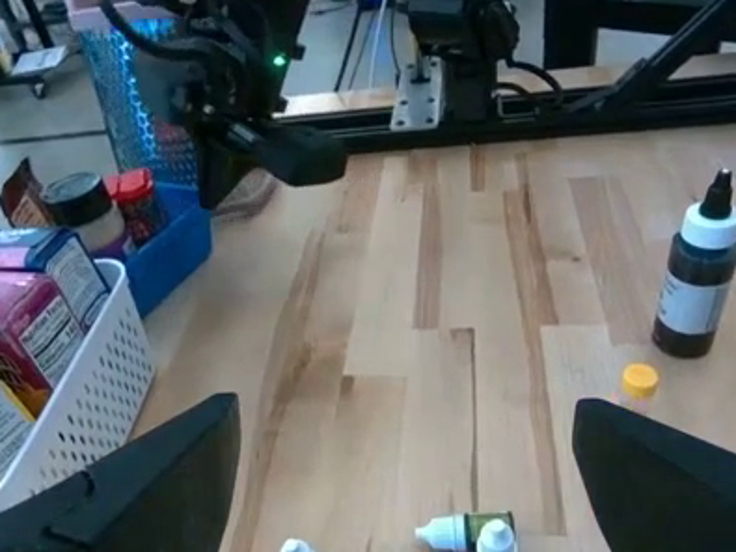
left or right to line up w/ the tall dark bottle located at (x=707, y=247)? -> Right
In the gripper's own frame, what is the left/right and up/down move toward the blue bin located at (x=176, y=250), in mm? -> Left: 158 mm, then down: 64 mm
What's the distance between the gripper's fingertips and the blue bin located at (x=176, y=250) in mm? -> 425 mm
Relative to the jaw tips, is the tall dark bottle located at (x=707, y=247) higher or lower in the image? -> Higher
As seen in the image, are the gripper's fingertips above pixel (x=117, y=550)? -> Yes
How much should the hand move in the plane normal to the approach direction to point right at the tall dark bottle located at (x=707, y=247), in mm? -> Right: 180 mm, then down: 21 mm
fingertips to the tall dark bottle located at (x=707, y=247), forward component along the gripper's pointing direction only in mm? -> 222 mm
